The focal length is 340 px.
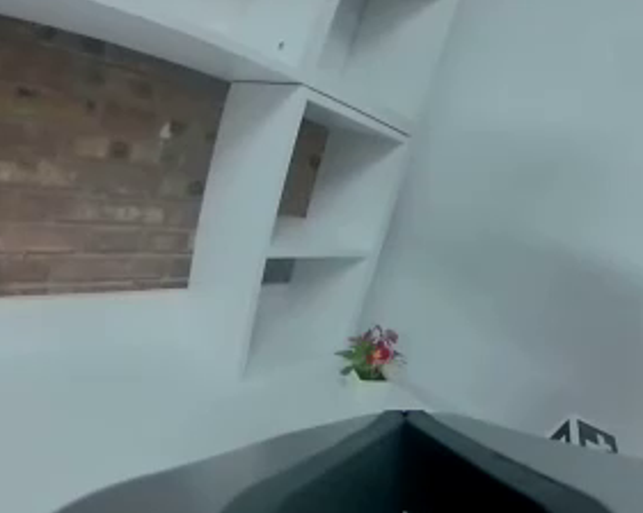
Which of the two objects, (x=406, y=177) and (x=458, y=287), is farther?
(x=406, y=177)

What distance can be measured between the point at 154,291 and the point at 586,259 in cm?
89.9

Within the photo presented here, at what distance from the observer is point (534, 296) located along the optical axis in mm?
660

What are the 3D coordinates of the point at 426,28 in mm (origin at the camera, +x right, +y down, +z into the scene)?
(205, -486, 618)

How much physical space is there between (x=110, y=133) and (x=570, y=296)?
3.206 feet

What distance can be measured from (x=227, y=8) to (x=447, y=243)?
701mm

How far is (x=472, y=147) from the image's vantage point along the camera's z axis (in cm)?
75.2

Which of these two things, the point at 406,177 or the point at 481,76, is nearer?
the point at 481,76

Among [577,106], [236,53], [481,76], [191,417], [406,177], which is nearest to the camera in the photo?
[236,53]

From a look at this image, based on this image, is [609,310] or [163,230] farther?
[163,230]

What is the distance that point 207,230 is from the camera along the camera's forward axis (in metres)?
0.67

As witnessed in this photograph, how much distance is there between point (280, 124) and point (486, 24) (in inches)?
25.49

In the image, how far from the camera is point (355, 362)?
0.62m

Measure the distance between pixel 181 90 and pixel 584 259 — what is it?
904 mm

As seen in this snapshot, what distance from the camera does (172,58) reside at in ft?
1.72

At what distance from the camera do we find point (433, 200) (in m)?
0.83

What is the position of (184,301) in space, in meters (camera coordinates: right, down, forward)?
(-0.291, 0.094, 0.730)

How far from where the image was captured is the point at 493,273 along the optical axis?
727 millimetres

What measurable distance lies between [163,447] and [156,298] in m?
0.33

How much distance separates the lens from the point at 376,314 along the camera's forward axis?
97.3 cm

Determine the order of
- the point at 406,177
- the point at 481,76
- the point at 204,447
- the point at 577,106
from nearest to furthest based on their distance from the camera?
1. the point at 204,447
2. the point at 577,106
3. the point at 481,76
4. the point at 406,177

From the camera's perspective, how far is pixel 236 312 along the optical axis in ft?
1.97

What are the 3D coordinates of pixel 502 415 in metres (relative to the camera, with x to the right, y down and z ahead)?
(0.418, 0.395, 0.716)
